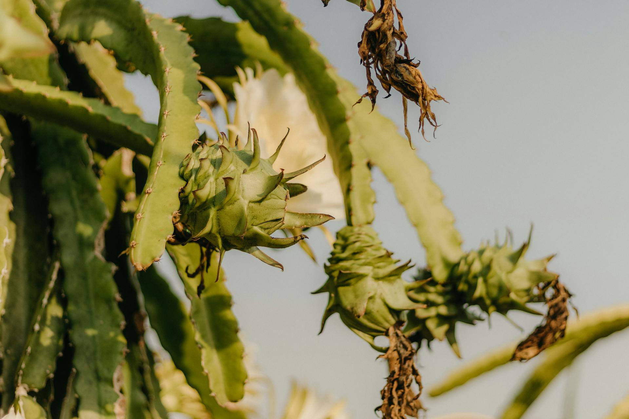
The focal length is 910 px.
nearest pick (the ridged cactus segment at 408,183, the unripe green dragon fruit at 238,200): unripe green dragon fruit
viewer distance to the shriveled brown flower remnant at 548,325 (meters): 0.732
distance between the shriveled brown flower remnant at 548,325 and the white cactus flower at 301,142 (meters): 0.254
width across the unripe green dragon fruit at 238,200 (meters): 0.089
